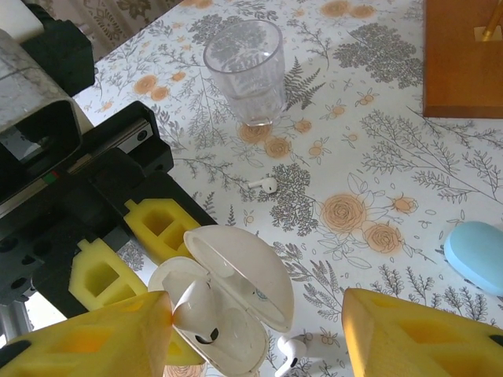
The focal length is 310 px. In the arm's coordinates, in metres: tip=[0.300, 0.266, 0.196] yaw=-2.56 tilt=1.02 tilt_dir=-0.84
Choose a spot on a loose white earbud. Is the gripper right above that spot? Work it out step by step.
Loose white earbud: at (291, 352)
Spot straight below the gripper: (265, 311)
Offset right in the picture ~ -0.013 m (measured in the arm's xy plane; from this camera angle, the point appears right of the landing spot)
Offset up in the picture ~ -0.002 m
Picture right, in the arm's axes = (cos(yaw), sin(yaw)) = (cos(-2.56), sin(-2.56)) = (-0.836, -0.549)
Picture up, in the arm's axes = (-sin(yaw), cos(yaw)) = (0.549, -0.836)
Move = offset right * picture right + offset up * picture up = -0.013 * (-0.836, -0.549) + (-0.002) * (0.549, -0.836) = (0.010, 0.009) m
Target = tip + move = (0.300, 0.266) + (0.010, 0.009) = (0.310, 0.275) m
Length of the move = sqrt(0.010**2 + 0.009**2) = 0.013 m
Lined up (within 0.02 m)? 0.013 < 0.02, so yes
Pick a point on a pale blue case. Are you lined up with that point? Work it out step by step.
Pale blue case: at (478, 254)
Spot straight below the gripper: (265, 311)
Offset right in the picture ~ 0.131 m
Offset up in the picture ~ 0.055 m
Picture right, in the arm's axes = (cos(yaw), sin(yaw)) = (cos(-2.56), sin(-2.56)) = (-0.836, -0.549)
Picture up, in the arm's axes = (-sin(yaw), cos(yaw)) = (0.549, -0.836)
Move = offset right * picture right + offset up * picture up = 0.131 * (-0.836, -0.549) + 0.055 * (0.549, -0.836) = (-0.079, -0.118) m
Target = tip + move = (0.300, 0.266) + (-0.079, -0.118) = (0.221, 0.148) m
Length of the move = sqrt((-0.079)**2 + (-0.118)**2) = 0.142 m
Lined up (within 0.02 m)? 0.142 >= 0.02, so no
